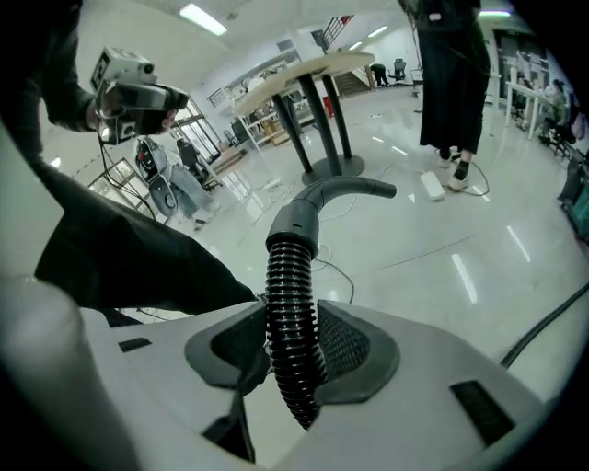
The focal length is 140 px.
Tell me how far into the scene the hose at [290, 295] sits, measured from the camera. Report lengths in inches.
4.2 in.
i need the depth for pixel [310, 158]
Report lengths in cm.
153.1 cm.
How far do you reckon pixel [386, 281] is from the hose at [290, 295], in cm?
57.7 cm.
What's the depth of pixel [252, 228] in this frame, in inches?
45.5 in.
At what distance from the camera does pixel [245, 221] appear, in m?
1.291 m.
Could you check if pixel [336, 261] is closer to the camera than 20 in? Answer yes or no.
No.
